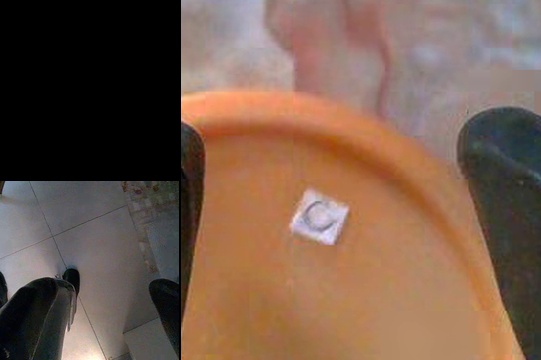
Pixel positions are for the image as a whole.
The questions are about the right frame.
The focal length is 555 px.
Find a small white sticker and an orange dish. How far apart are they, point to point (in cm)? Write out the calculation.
Small white sticker: pixel (321, 217), depth: about 13.9 cm
Orange dish: pixel (334, 319), depth: about 13.1 cm
Offset across the image: about 2.3 cm
Depth offset = 13.9 - 13.1 = 0.8 cm
Total distance = sqrt(offset across the image^2 + depth offset^2) = sqrt(2.3^2 + 0.8^2) = 2.4 cm
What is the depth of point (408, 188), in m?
0.143
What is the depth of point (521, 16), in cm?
24.8
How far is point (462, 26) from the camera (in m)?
0.240
